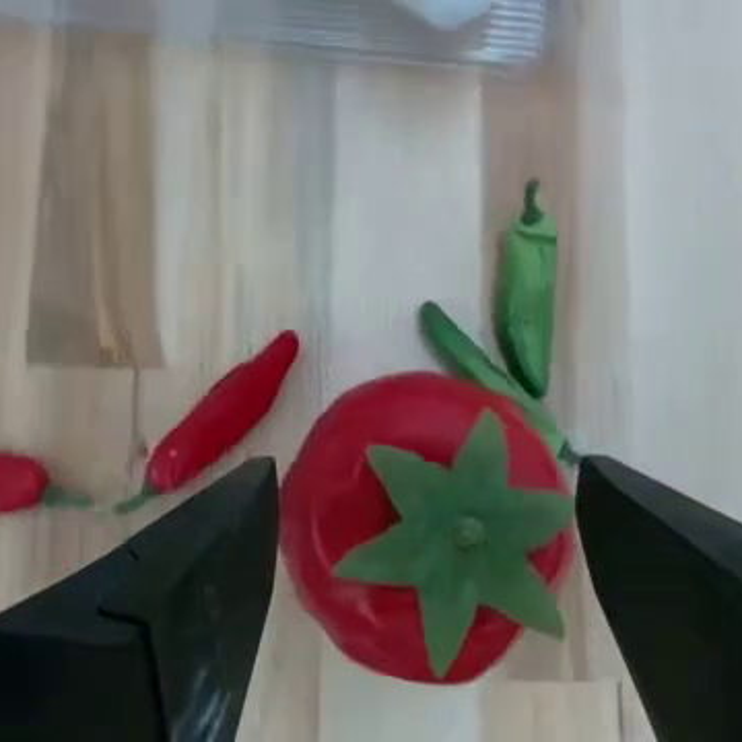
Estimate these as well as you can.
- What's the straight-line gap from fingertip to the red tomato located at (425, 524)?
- 0.010 metres
